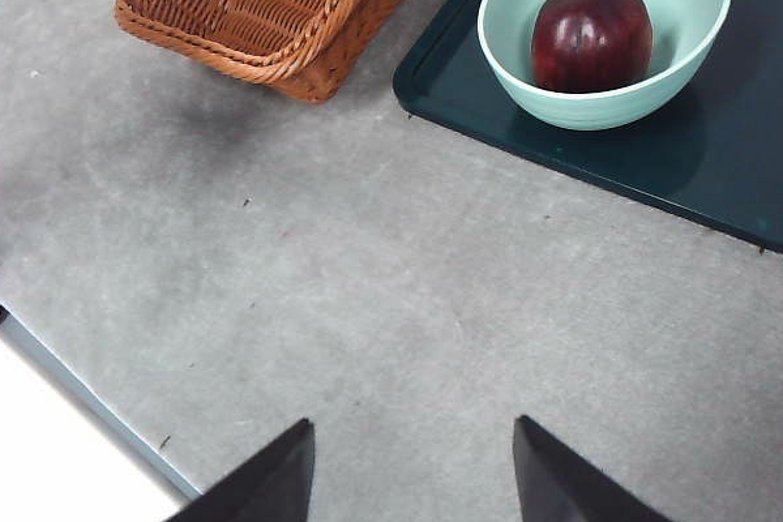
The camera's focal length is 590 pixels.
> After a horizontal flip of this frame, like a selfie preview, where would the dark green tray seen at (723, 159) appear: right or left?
Left.
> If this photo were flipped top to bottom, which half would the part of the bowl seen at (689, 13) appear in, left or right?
Right.
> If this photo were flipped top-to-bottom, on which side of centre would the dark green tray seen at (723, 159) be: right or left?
Right.
